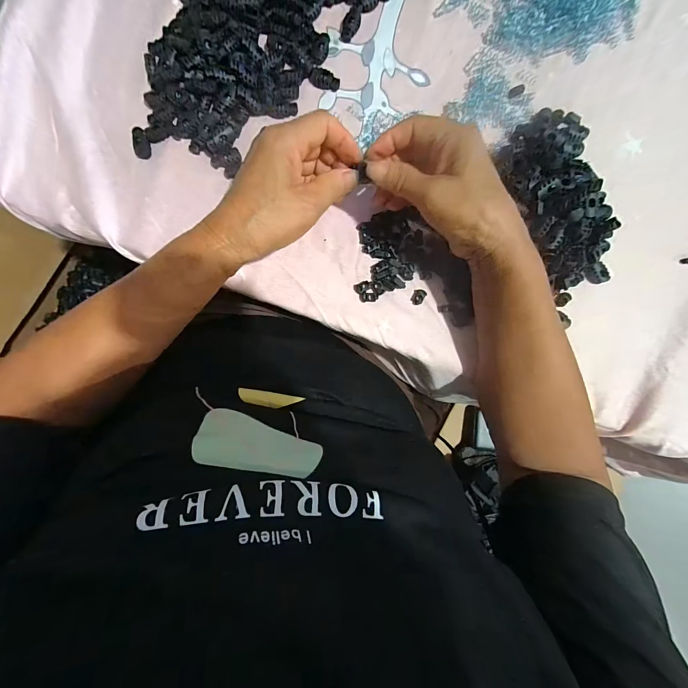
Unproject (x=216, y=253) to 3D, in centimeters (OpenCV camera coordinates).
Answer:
(-9.3, -6.6, 23.3)

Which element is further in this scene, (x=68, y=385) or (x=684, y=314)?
(x=684, y=314)

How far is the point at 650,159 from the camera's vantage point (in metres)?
0.335

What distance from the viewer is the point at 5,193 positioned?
31.5cm

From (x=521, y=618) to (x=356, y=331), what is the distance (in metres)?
0.238

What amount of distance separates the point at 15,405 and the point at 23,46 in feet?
1.108

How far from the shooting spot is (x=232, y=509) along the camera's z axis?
16.5 centimetres

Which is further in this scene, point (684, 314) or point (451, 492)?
point (684, 314)

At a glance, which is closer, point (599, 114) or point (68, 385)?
point (68, 385)

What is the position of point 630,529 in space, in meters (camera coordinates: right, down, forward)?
(1.431, 0.924, 1.598)

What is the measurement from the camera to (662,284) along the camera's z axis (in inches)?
13.02

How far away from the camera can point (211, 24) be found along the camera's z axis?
0.998 ft

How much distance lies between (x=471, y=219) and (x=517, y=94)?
0.211 meters

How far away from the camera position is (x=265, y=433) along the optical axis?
21.1cm

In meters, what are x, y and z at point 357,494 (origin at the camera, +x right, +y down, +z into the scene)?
(0.008, 0.090, 0.192)

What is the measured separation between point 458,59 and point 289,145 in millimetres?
246

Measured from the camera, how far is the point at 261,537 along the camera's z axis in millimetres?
161

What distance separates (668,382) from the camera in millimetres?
324

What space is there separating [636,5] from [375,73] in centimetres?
28.5

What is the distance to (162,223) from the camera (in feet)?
1.045

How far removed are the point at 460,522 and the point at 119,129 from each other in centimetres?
46.4
